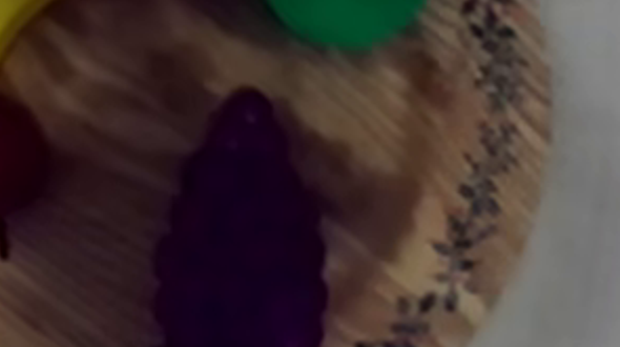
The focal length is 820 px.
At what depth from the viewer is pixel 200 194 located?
0.291 m

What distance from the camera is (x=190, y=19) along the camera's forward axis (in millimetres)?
319

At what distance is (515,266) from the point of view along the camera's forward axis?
321 millimetres

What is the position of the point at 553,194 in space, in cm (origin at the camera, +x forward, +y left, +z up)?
(33.1, -10.2, -0.8)

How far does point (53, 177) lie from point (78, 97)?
0.114 ft

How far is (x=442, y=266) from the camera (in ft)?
1.056

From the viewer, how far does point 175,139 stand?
0.324 m

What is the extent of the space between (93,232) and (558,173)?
19.4 centimetres

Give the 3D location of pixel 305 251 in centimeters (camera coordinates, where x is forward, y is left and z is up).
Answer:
(29.1, 0.1, -2.8)

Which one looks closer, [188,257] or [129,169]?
[188,257]

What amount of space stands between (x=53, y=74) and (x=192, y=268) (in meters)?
0.105

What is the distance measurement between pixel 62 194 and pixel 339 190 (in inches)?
4.46

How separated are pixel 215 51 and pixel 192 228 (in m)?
0.076

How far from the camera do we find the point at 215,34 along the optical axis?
320 mm

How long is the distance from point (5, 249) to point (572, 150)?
0.788 feet

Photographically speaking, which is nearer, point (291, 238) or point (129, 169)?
point (291, 238)

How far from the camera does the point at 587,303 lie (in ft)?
1.101

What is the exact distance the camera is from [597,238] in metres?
0.333

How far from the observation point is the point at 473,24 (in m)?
0.313

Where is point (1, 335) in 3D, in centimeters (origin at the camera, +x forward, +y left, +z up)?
(32.5, 13.1, -6.9)

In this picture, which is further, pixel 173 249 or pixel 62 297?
pixel 62 297
